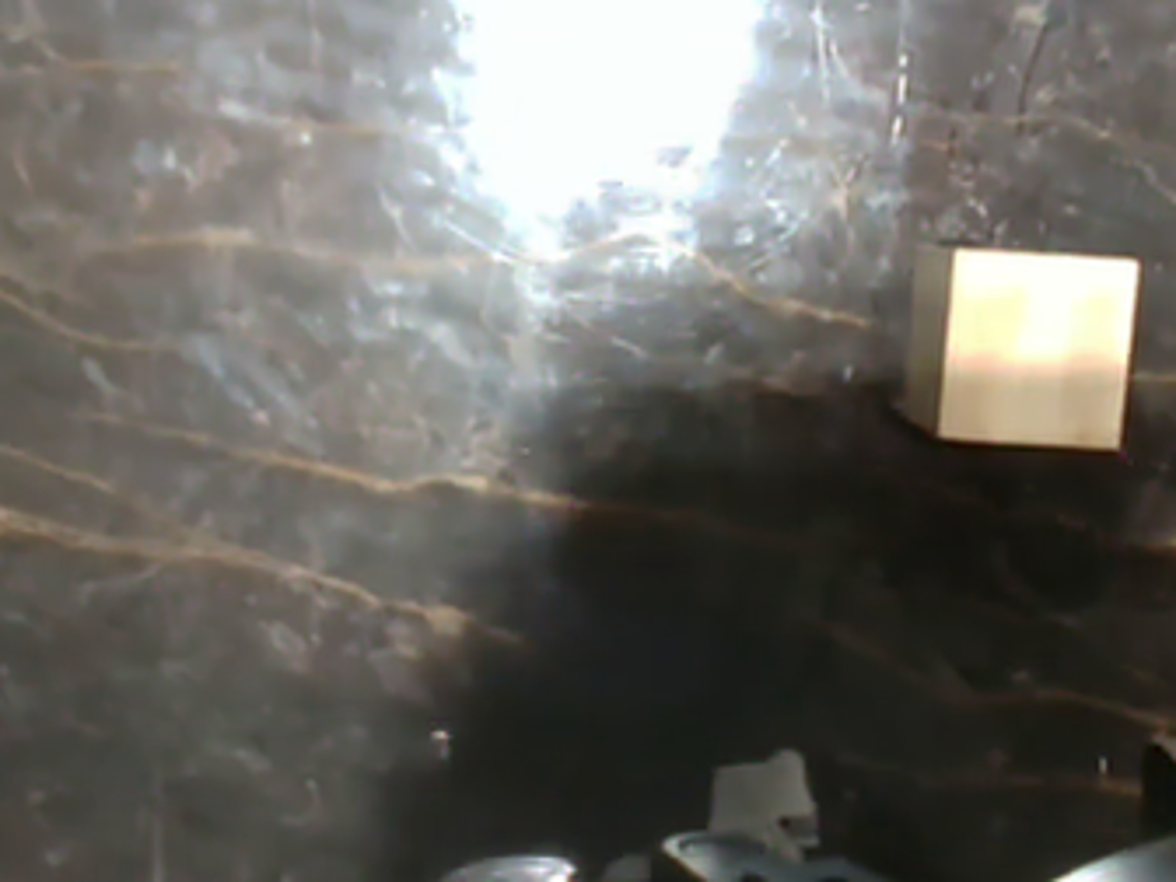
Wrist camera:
From the image, the width of the block is estimated at four centimetres.
The scene depth at the block is twenty-five centimetres.
